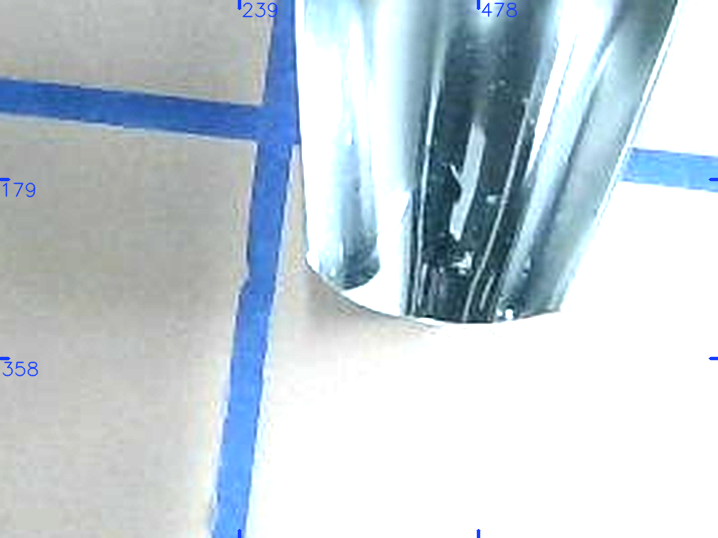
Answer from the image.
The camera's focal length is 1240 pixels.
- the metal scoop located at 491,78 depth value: 12.3 inches
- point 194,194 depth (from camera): 13.9 inches
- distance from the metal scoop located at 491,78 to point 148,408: 5.3 inches
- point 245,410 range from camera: 14.0 inches
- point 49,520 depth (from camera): 14.1 inches
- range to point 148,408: 14.0 inches
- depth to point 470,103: 12.4 inches
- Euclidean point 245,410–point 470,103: 4.3 inches
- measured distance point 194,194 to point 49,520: 4.0 inches
